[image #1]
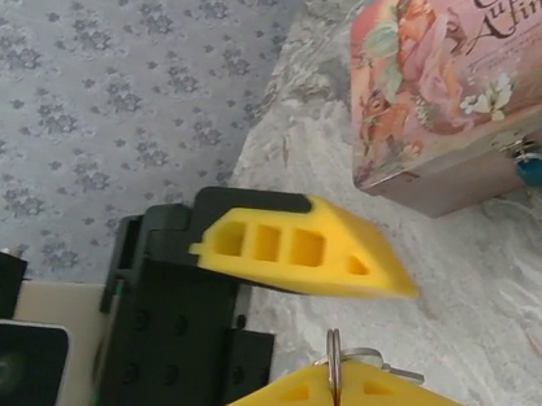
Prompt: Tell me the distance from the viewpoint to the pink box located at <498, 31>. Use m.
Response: 0.310 m.

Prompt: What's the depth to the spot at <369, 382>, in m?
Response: 0.082 m.

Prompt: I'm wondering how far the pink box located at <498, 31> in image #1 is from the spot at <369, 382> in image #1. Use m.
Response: 0.298 m.

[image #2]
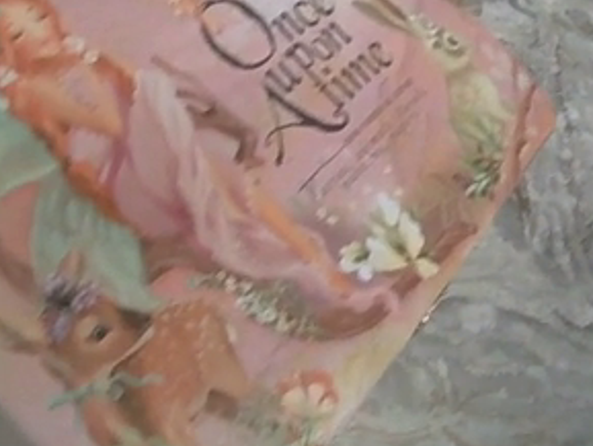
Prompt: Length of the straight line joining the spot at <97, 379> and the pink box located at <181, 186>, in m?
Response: 0.060 m.

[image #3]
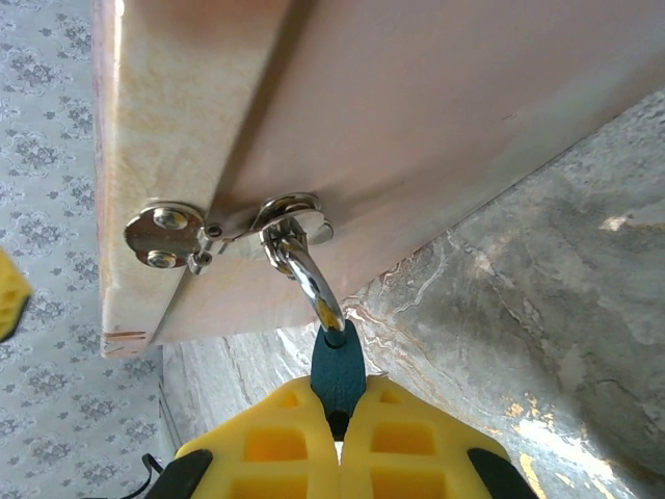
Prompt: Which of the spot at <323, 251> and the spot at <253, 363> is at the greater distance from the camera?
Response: The spot at <253, 363>.

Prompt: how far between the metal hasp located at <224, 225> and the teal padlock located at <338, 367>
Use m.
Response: 0.039 m.

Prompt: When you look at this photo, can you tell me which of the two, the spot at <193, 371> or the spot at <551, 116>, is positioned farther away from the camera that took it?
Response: The spot at <193, 371>.

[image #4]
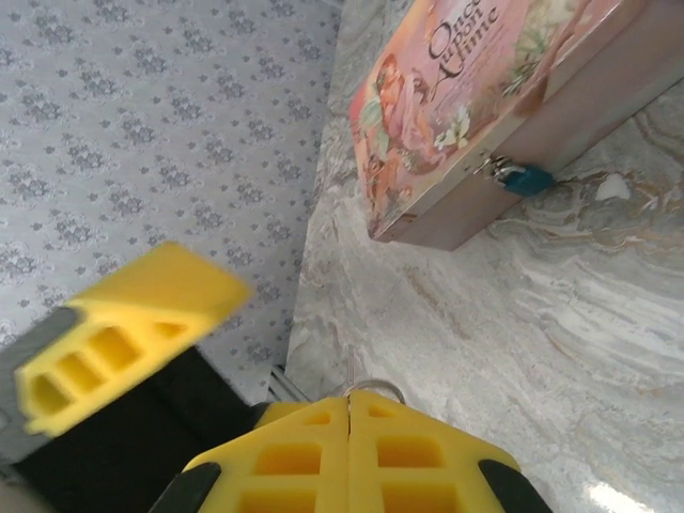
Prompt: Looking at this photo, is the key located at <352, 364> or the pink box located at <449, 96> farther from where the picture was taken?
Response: The key.

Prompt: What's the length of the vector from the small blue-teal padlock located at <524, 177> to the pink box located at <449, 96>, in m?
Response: 0.079 m.

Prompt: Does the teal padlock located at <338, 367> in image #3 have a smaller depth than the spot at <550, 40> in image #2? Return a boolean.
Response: True

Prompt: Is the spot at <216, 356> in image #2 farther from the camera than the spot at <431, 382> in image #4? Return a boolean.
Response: False

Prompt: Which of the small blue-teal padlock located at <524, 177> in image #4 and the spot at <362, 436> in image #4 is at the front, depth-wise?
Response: The spot at <362, 436> in image #4.

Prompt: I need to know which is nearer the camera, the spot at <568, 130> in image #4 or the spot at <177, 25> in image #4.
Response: The spot at <568, 130> in image #4.

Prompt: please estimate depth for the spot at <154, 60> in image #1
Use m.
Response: 0.702 m.

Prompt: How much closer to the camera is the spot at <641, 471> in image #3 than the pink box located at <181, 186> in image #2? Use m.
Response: 0.161 m.

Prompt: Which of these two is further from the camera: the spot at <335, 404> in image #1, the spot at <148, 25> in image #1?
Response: The spot at <148, 25> in image #1.

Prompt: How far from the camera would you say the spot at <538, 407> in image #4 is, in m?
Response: 0.297 m.

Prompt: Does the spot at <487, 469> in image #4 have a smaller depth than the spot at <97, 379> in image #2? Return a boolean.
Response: True

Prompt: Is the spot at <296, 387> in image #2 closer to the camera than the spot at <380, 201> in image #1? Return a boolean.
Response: True

